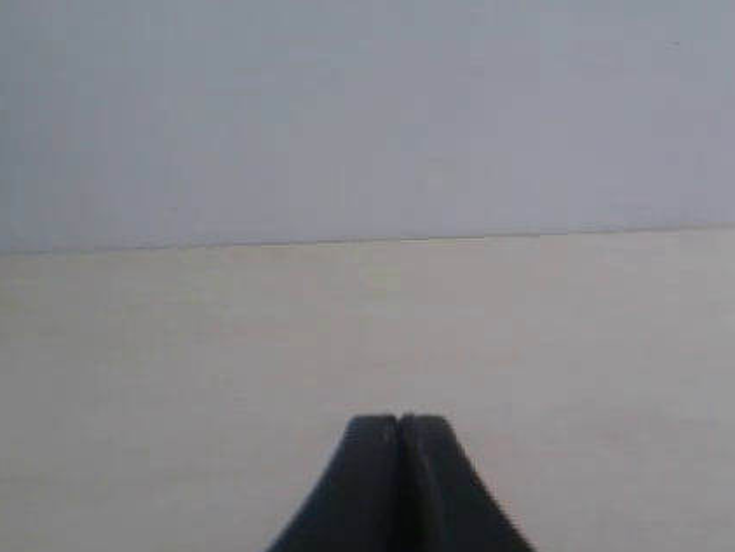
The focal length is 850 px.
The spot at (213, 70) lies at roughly 62.9 centimetres from the camera.
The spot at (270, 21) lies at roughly 61.5 centimetres from the camera.
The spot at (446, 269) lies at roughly 67.3 centimetres from the camera.
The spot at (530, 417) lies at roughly 49.7 centimetres from the camera.
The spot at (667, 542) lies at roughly 41.0 centimetres from the camera.
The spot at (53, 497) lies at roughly 43.1 centimetres from the camera.
